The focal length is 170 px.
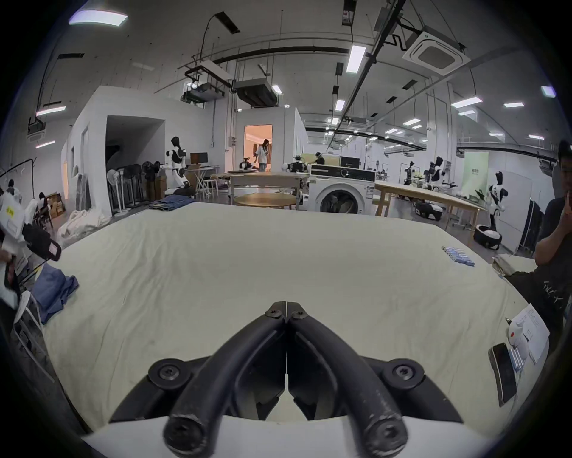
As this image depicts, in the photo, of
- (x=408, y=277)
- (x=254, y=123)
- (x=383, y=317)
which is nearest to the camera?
(x=383, y=317)

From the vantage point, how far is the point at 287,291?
1.139 ft

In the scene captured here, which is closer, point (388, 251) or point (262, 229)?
point (388, 251)

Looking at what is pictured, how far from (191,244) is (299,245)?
0.368 meters

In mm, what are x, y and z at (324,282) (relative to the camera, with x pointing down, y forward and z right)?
(125, 380, 91)

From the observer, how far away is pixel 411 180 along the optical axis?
4940mm

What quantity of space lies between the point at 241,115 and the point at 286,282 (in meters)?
7.039

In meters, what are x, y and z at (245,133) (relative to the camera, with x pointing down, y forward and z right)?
(-3.673, 5.764, -1.580)

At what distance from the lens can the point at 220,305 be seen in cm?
29.3

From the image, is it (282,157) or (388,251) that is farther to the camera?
(282,157)

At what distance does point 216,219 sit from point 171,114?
523.2 cm

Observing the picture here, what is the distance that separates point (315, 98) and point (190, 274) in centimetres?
966.1

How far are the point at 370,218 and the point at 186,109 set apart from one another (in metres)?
6.106

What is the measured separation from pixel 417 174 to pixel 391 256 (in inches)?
259.82

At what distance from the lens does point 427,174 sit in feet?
11.633

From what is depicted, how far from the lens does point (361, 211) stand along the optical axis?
1.424 meters

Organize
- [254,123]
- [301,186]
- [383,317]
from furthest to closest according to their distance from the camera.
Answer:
[254,123] > [301,186] > [383,317]

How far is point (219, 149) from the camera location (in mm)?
5393

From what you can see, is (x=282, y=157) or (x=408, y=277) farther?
(x=282, y=157)

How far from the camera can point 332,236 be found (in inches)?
25.04

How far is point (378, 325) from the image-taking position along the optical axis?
9.91 inches

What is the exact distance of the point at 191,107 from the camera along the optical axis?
410.8 centimetres

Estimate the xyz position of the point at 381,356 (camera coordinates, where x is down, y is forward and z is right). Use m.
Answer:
(0.203, 0.191, 0.153)
